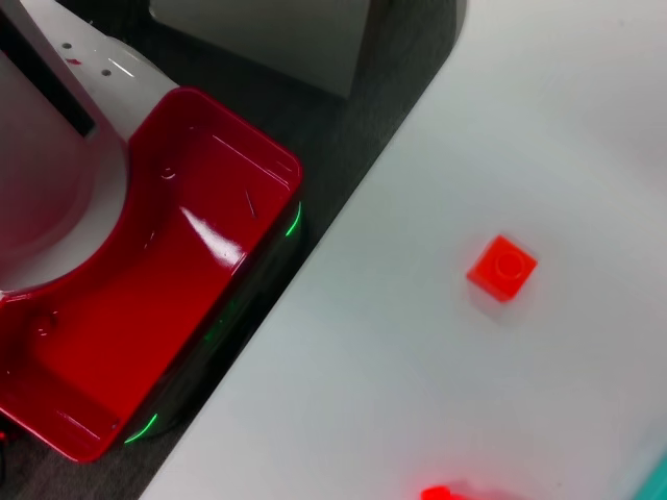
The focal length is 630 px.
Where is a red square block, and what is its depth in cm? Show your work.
Position in the image: (501, 268)
Edges: (486, 291), (518, 248)
Span in pixels = √((518 − 486)² + (291 − 248)²) = 54 px
Physical span ≈ 1.7 cm
Distance = focal length × physical span ÷ span in pixels = 630 × 1.7 ÷ 54 = 19.8 cm
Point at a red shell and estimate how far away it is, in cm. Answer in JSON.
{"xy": [156, 311], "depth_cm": 71.8}
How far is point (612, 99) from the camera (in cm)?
22.0
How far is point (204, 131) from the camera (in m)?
0.721
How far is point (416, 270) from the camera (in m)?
0.205
